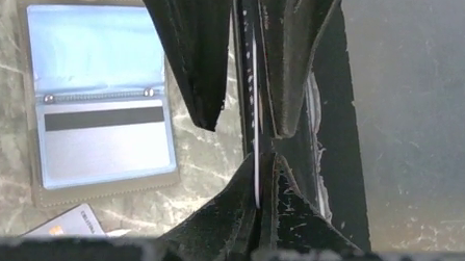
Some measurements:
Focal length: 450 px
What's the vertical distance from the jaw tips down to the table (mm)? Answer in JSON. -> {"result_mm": 239}
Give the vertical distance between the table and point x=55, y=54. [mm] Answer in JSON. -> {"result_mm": 19}
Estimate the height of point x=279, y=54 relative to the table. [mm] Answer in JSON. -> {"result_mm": 278}
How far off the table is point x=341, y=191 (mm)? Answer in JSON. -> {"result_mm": 0}
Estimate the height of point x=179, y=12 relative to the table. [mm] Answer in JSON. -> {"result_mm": 265}
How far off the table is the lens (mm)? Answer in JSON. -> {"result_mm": 374}
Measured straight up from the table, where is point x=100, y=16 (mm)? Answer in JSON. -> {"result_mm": 28}
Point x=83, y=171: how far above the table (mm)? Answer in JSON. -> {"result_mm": 15}
